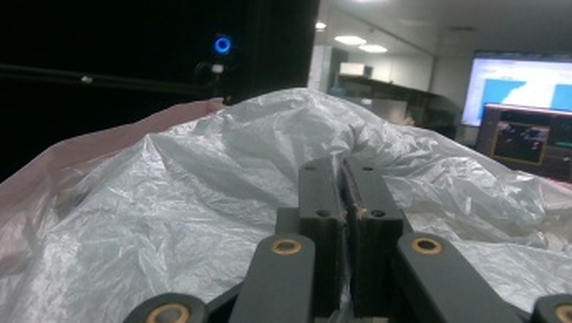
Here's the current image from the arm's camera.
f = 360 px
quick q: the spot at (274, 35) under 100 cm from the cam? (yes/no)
No.
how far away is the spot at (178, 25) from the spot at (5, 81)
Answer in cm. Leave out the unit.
54.5
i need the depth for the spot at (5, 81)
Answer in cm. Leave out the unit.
104.0
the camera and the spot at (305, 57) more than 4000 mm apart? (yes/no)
No.
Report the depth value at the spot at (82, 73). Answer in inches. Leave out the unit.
45.4
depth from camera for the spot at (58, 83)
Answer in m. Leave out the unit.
1.118
